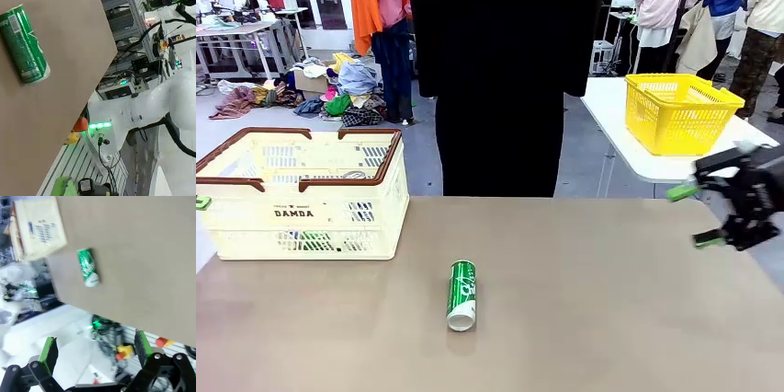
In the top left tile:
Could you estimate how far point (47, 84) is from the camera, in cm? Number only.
65.3
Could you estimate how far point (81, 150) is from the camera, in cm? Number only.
100.3
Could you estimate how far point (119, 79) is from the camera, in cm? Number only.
300.9
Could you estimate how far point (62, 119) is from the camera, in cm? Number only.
68.0
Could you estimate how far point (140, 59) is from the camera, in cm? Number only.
277.0
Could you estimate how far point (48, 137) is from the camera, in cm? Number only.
61.3
